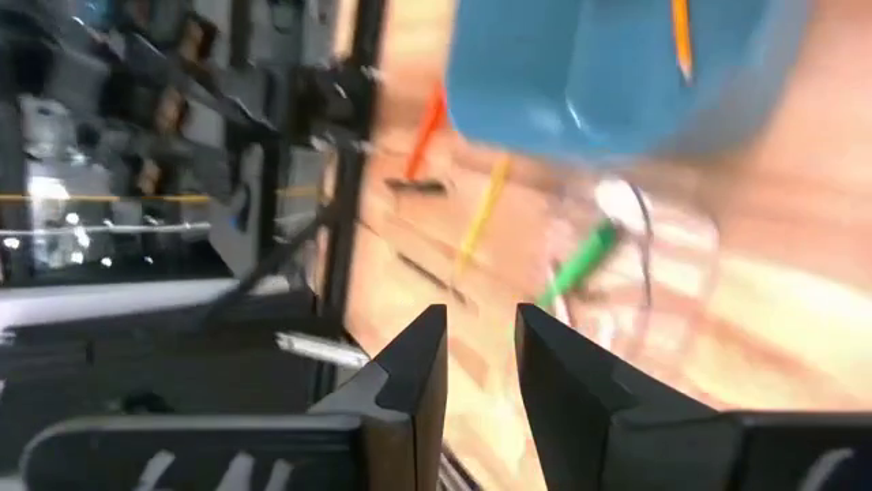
Q1. how far is the orange pencil at <679, 34> off the gripper centerline, left or right (centimetres)? A rough figure will do.
A1. Right by 15 cm.

Q2. What is the vertical displacement of the orange pencil at <679, 34> from the gripper axis in the gripper's own frame (centimetres)? A rough figure will do.
A2. Up by 9 cm.

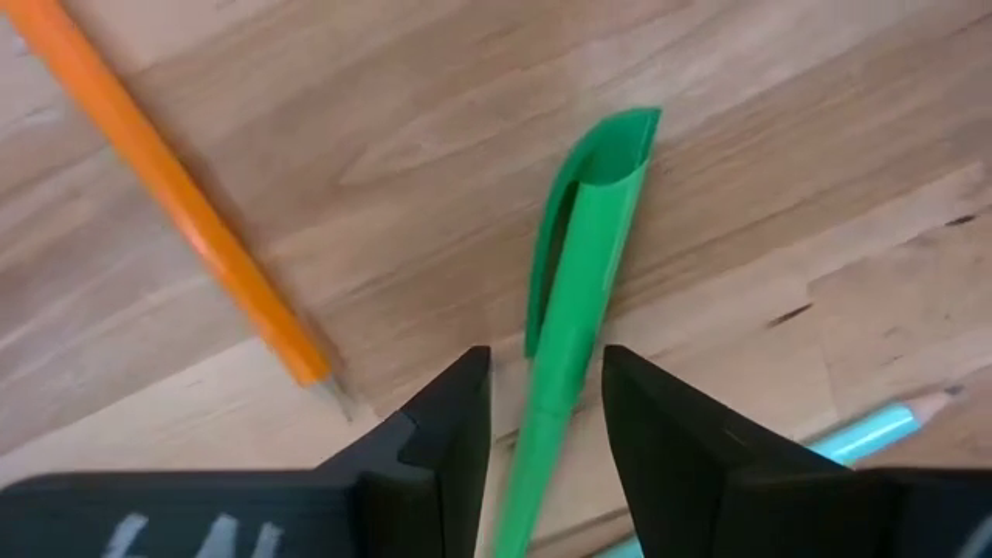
Q3. how far is the light blue stick at <890, 423> off the gripper centerline, left or right (centimetres)? A rough figure will do.
A3. Right by 9 cm.

Q4. What is the vertical displacement of the orange pencil at <47, 28> from the gripper axis in the gripper's own frame (centimetres)? A rough figure will do.
A4. Up by 7 cm.

